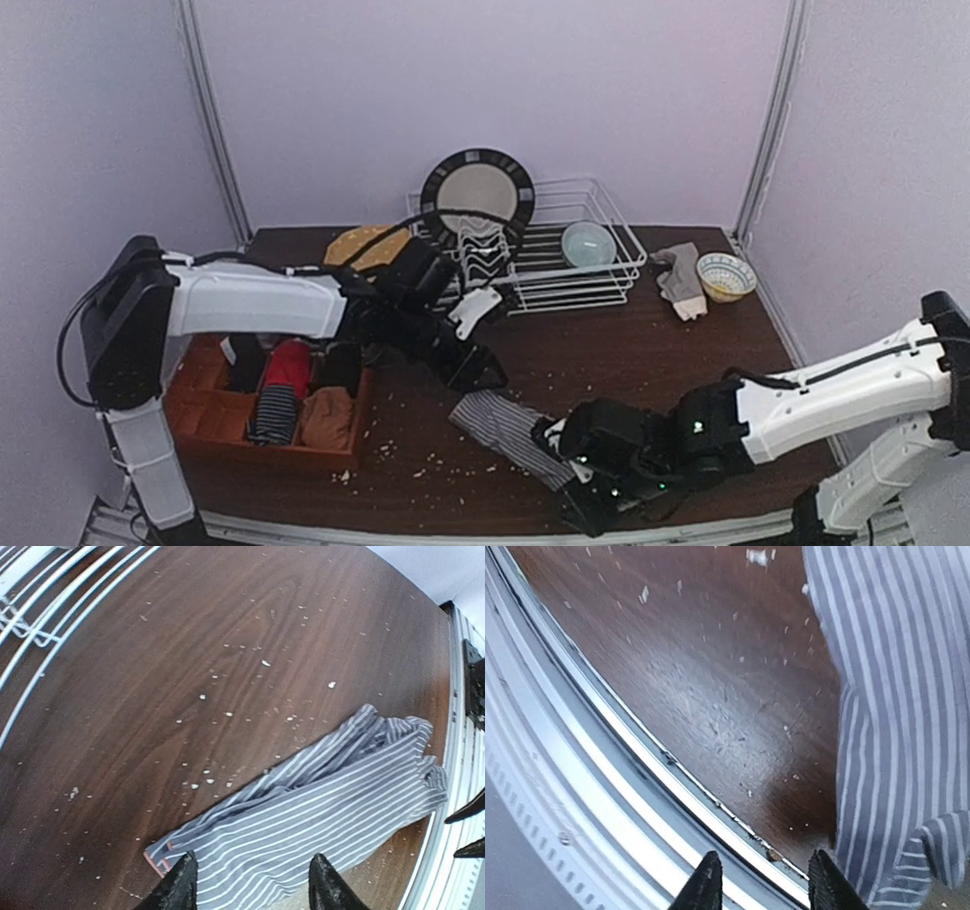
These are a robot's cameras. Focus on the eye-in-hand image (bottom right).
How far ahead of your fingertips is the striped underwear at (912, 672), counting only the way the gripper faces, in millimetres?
Looks like 38 millimetres.
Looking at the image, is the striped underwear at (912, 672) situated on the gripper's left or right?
Going by the photo, right.
